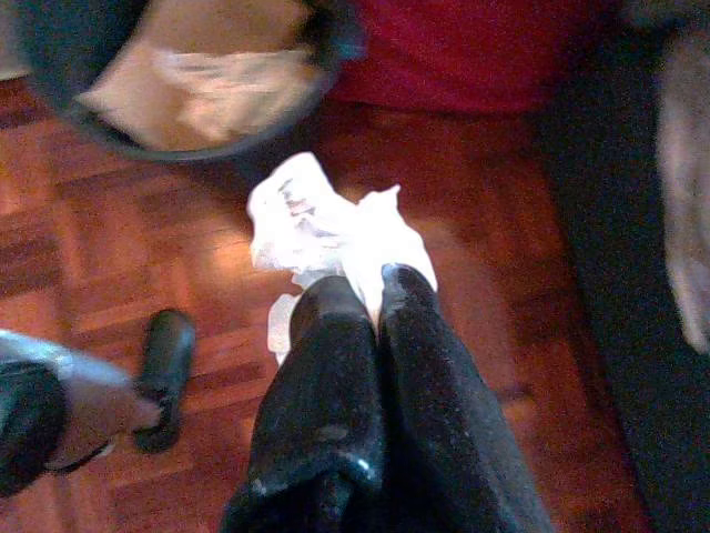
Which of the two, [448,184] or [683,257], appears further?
[448,184]

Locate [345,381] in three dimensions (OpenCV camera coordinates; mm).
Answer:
(-1, 15, 58)

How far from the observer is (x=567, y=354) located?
2.232ft

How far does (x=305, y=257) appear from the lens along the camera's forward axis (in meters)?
0.103

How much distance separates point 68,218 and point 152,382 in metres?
0.287

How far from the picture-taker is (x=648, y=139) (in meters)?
0.433

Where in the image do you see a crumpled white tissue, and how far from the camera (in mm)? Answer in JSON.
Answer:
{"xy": [322, 221], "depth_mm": 106}

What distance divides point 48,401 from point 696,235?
0.512 meters

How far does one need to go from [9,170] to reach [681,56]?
33.55 inches

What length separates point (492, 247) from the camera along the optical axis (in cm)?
69.2

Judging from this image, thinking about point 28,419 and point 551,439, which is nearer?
point 28,419

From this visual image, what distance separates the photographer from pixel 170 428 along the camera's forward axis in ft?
1.997

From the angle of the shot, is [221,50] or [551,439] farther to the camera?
[551,439]

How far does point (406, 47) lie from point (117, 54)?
353 mm

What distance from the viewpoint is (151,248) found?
668mm

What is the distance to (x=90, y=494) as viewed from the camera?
0.634 metres

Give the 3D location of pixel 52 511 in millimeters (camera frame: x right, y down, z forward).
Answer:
(-423, 350, 630)

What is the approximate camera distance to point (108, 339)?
655 millimetres
